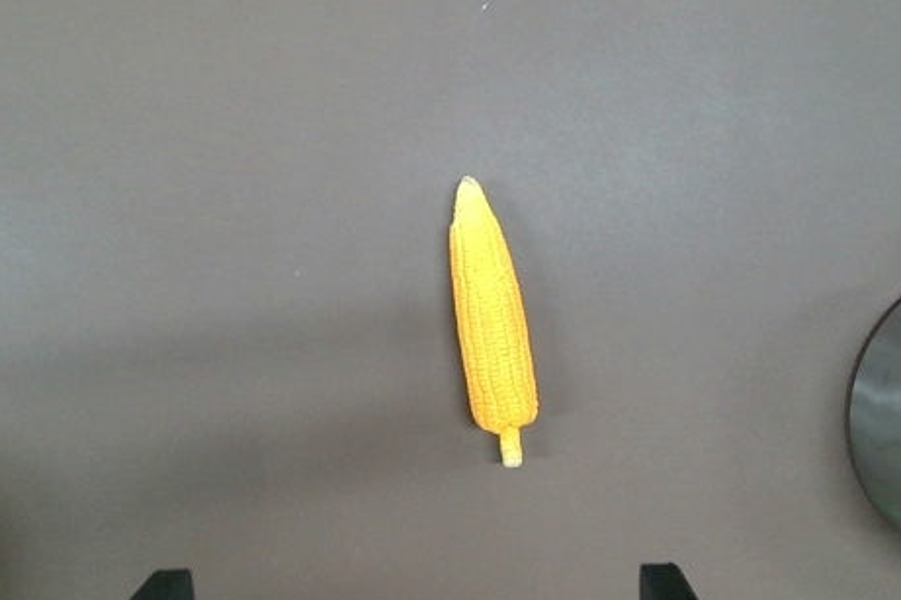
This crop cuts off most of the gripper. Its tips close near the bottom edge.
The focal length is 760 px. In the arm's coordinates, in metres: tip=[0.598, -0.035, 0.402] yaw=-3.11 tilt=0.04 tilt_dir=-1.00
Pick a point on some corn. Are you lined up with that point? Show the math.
Corn: pixel (493, 335)
Where the gripper would land: (461, 343)
Gap right in the picture: about 0.022 m
Gap up in the picture: about 0.007 m
Picture right, in the arm's axes = (cos(yaw), sin(yaw)) = (cos(-3.11), sin(-3.11)) = (-1.000, -0.032)
Picture up, in the arm's axes = (-sin(yaw), cos(yaw)) = (0.032, -1.000)
Move = gap right * picture right + gap up * picture up = 0.022 * (-1.000, -0.032) + 0.007 * (0.032, -1.000) = (-0.022, -0.008) m
Goal = tip + move = (0.598, -0.035) + (-0.022, -0.008) = (0.576, -0.043) m
Distance to move = sqrt((-0.022)^2 + (-0.008)^2) = 0.023 m
Lined up (within 0.02 m)? 0.023 >= 0.02, so no
